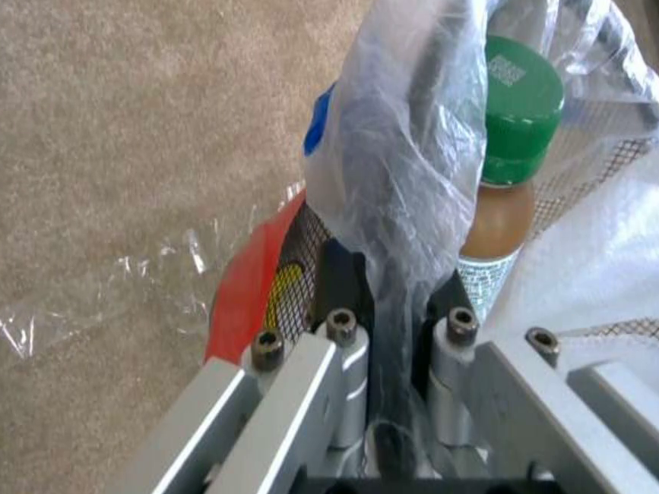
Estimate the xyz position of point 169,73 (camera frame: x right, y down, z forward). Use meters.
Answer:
(-0.203, -0.166, 0.476)

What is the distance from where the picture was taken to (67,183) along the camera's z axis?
1.345 feet

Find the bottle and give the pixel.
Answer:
[511, 184]

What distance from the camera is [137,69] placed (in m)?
0.459

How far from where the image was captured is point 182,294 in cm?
45.3

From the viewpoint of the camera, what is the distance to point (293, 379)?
79mm

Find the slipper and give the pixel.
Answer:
[617,259]

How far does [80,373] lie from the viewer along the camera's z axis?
1.306 feet

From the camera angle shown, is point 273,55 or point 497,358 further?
point 273,55

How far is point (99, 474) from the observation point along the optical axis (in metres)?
0.397

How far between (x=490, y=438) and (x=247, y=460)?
0.058 metres

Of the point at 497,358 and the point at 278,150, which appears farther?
the point at 278,150

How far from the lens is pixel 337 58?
604mm

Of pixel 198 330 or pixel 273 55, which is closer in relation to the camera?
pixel 198 330

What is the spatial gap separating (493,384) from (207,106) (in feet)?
1.585

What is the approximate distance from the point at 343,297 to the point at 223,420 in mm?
43

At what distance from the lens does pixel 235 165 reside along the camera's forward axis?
502 millimetres

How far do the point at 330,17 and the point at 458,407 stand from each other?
0.602m

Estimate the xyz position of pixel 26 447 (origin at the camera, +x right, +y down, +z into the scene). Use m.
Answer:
(-0.294, 0.146, 0.373)
